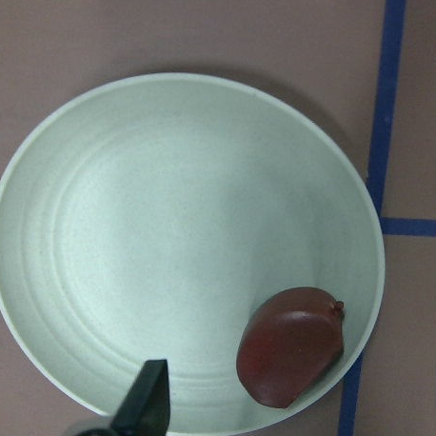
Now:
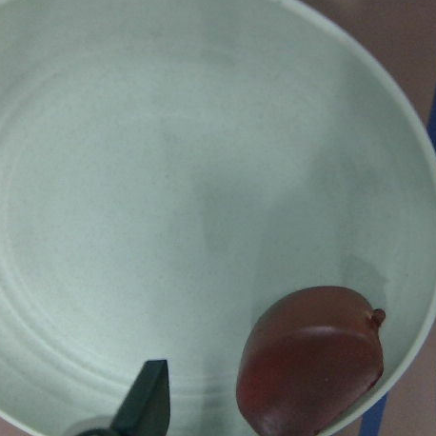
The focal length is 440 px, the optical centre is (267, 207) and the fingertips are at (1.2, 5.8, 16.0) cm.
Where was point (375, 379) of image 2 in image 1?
[337, 350]
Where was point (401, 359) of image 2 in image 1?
[359, 338]
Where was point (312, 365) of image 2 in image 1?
[291, 340]
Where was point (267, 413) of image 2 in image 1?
[259, 380]
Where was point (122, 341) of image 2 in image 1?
[151, 334]
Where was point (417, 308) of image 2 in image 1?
[367, 301]
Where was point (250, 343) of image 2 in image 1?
[246, 329]
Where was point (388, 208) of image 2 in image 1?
[342, 227]
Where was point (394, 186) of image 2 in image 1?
[345, 211]
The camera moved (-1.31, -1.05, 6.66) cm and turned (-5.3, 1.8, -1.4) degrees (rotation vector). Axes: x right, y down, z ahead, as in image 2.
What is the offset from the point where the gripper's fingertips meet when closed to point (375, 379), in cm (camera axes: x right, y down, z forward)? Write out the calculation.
Match in image 1: (337, 350)
Lens distortion: small
Without the rotation = (337, 350) rotated by (5.3, -1.8, 1.4) degrees = (318, 307)
Disparity in y = 307 − 379 = -72 px
Pixels from centre = 307 − 207 = 100 px
Depth = (focal length × move down − pixels from centre × move ahead) / disparity = (440 × (-1.05) − 100 × 6.66) / (-72) = (-462 − 666) / (-72) = -1128 / (-72) = 15.7 cm
Right of the camera = (x − centre x) × depth / focal length = (375 − 267) × 15.7 / 440 = 3.9 cm
Down from the camera = (y − centre y) × depth / focal length = (379 − 207) × 15.7 / 440 = 6.1 cm
Offset = (right, down, depth) − fingertips = (3.9, 6.1, 15.7) − (1.2, 5.8, 16.0) = (2.7, 0.3, -0.3) cm
Is that point where the fingertips would close? maybe
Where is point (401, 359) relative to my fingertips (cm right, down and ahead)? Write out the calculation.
Match in image 1: (359, 338)
Lens distortion: small
Without the rotation = (359, 338) rotated by (5.3, -1.8, 1.4) degrees = (340, 296)
Disparity in y = 296 − 359 = -63 px
Pixels from centre = 296 − 207 = 89 px
Depth = (focal length × move down − pixels from centre × move ahead) / disparity = (440 × (-1.05) − 89 × 6.66) / (-63) = (-462 − 592.74) / (-63) = -1054.74 / (-63) = 16.7 cm
Right of the camera = (x − centre x) × depth / focal length = (401 − 267) × 16.7 / 440 = 5.1 cm
Down from the camera = (y − centre y) × depth / focal length = (359 − 207) × 16.7 / 440 = 5.8 cm
Offset = (right, down, depth) − fingertips = (5.1, 5.8, 16.7) − (1.2, 5.8, 16.0) = (3.9, 0.0, 0.7) cm
Is that point where the fingertips would close? maybe
